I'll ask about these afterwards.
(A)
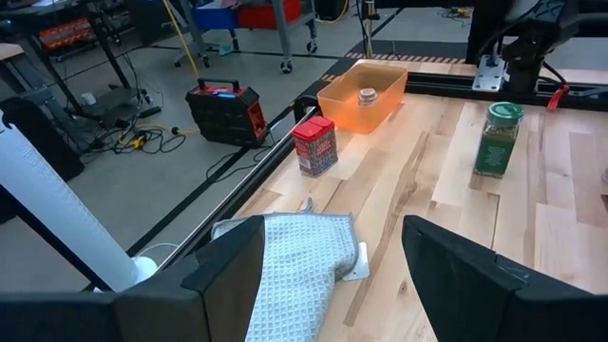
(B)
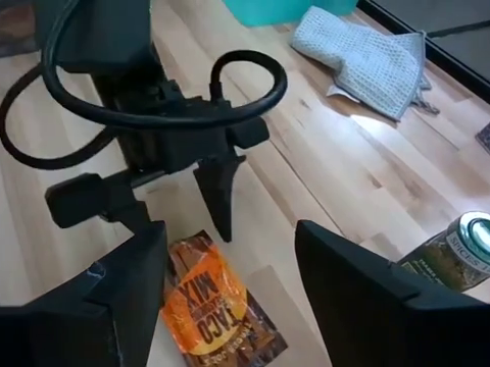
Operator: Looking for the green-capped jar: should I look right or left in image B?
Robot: right
